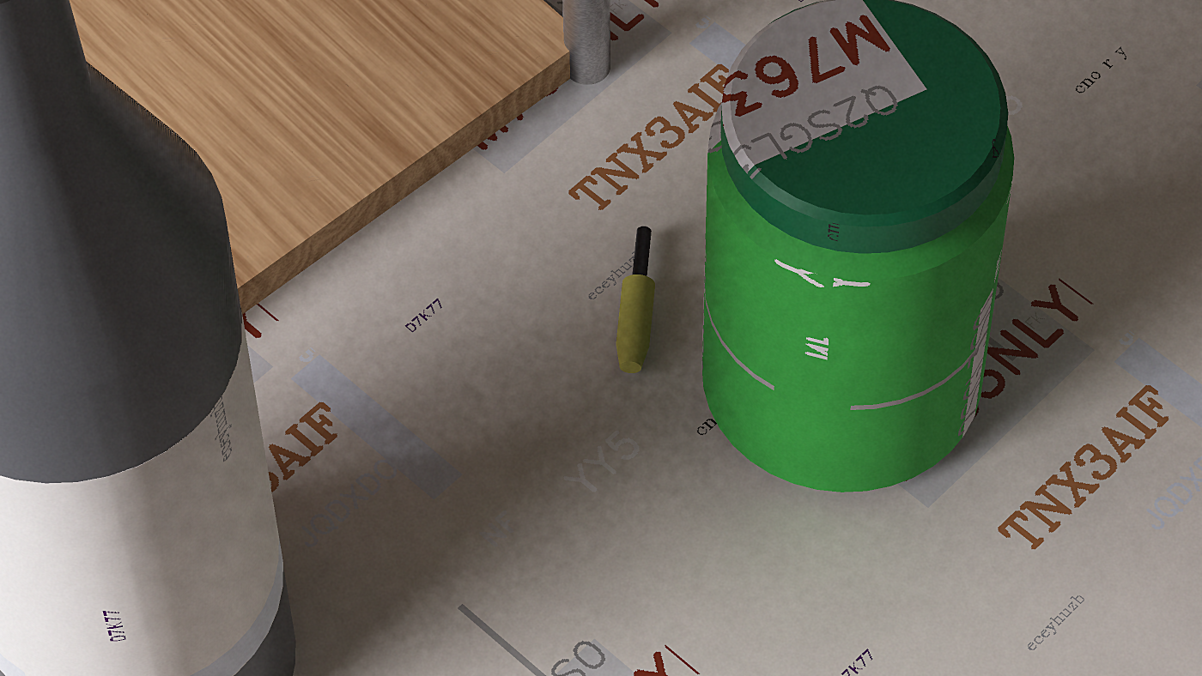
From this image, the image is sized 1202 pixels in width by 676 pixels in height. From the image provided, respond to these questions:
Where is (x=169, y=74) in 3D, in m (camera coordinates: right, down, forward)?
(-0.119, -0.073, 1.014)

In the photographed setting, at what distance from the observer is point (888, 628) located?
93.2 cm

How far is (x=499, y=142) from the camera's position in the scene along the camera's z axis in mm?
1016

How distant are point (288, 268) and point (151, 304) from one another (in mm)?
235

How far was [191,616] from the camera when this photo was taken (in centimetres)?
84.6

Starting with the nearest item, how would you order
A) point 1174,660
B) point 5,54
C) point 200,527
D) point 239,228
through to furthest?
point 5,54 → point 200,527 → point 1174,660 → point 239,228

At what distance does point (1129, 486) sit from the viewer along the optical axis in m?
0.95

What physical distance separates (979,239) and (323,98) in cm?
22.0

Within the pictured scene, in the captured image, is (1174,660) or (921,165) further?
(1174,660)

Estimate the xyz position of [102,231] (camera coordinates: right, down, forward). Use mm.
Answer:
(-100, -22, 738)

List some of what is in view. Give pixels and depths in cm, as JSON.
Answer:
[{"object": "plug", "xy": [636, 308], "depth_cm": 97.5}]

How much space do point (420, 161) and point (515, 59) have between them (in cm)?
4.2

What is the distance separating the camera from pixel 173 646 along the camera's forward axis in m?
0.85

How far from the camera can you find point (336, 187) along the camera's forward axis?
99.3cm

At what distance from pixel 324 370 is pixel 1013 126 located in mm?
204

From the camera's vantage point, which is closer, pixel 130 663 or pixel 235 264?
pixel 130 663

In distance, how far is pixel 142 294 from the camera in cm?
75.0

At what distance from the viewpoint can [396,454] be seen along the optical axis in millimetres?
961
